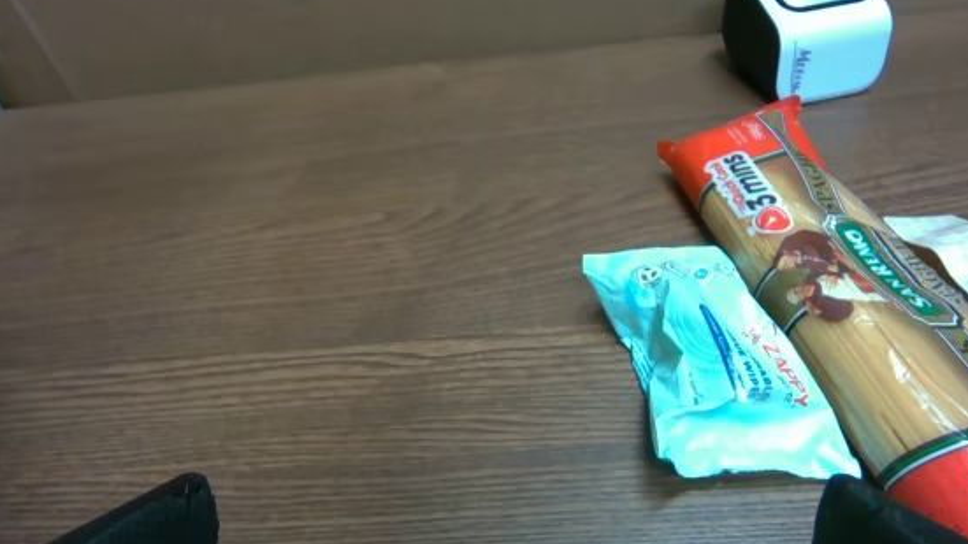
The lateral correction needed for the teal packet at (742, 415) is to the right.
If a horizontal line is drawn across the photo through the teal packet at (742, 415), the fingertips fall below it.
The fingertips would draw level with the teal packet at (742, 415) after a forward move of 12.0 centimeters.
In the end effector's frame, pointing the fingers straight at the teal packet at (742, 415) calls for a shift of 9.8 centimeters to the right and 7.1 centimeters down.
